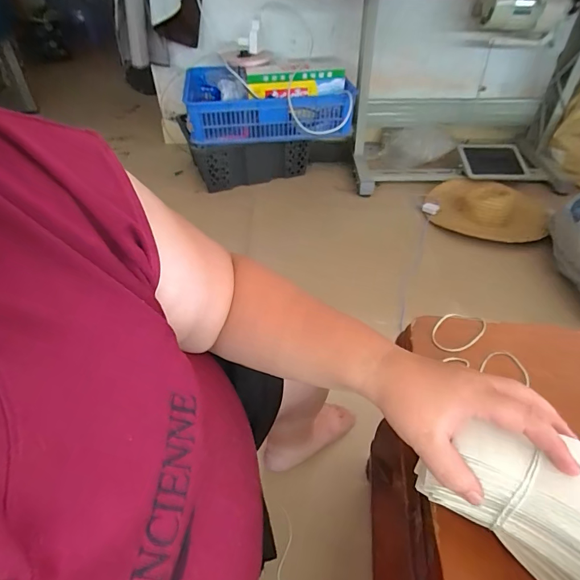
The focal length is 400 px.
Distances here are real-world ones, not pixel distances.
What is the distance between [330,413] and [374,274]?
0.855m

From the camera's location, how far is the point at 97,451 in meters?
0.203

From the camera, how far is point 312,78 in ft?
4.503

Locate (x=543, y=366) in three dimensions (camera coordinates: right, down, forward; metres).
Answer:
(0.291, 0.088, 0.461)

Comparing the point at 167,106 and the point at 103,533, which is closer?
the point at 103,533

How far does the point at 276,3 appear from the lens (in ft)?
4.463

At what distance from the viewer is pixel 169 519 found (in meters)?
0.217

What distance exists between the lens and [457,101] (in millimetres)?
1733

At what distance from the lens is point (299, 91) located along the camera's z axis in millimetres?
1379

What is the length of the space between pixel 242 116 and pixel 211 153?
164 mm

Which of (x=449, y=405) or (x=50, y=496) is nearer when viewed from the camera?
(x=50, y=496)

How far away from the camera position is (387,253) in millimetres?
1520

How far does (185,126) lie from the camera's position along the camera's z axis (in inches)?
56.63

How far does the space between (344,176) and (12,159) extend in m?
1.470

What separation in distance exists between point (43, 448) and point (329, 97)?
1370 millimetres

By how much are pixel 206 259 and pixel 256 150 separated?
3.822 ft

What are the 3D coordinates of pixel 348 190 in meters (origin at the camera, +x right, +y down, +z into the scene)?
(0.225, -0.386, 1.553)

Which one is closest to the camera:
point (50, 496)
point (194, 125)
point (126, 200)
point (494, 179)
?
point (50, 496)

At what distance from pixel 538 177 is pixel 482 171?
0.218m

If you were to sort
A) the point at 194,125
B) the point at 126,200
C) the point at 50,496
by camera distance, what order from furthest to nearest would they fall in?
the point at 194,125, the point at 126,200, the point at 50,496

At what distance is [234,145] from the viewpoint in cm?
137.3

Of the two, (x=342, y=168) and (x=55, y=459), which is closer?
(x=55, y=459)

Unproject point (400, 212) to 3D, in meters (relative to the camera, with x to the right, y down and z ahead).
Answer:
(0.405, -0.285, 1.463)
